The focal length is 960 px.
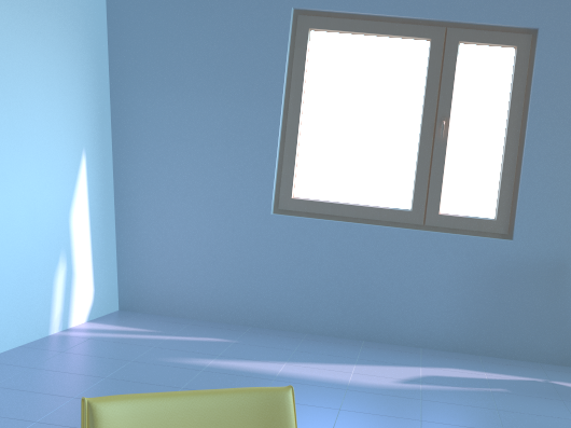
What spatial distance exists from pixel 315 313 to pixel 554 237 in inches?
59.4

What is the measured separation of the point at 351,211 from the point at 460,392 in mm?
1560

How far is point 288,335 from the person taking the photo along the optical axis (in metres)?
5.77

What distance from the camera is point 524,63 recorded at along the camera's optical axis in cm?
570

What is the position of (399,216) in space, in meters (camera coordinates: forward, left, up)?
(5.85, -0.70, -0.01)

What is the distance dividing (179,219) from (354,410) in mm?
2231

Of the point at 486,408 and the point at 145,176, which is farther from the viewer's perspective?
the point at 145,176

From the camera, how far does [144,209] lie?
6013 mm

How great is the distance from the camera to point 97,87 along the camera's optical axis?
5791mm

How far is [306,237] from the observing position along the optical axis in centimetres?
588

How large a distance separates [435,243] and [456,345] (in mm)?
635

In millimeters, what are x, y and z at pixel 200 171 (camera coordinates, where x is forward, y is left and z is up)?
(5951, 525, 261)

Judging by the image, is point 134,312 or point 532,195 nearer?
point 532,195

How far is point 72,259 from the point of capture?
209 inches

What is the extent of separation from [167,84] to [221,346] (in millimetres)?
1734

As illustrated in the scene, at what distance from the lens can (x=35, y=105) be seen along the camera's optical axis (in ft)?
15.9

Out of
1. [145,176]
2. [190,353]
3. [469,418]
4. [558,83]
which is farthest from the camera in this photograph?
[145,176]

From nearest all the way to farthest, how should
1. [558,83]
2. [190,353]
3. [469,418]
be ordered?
[469,418]
[190,353]
[558,83]

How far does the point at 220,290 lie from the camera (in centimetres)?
597

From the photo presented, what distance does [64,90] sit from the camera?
5247 millimetres

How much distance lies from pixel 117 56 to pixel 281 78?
104 centimetres

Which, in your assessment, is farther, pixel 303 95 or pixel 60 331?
pixel 303 95

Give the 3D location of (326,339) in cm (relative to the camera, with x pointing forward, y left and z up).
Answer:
(579, -25, -76)
